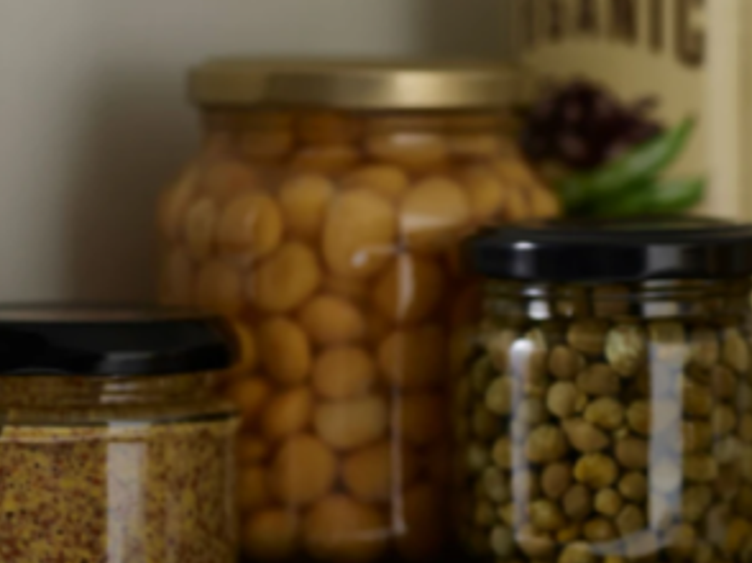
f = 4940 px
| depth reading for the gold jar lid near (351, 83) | 1009 mm. |
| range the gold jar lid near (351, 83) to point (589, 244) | 77 mm. |
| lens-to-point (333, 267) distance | 1007 mm. |
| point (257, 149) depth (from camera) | 1021 mm. |
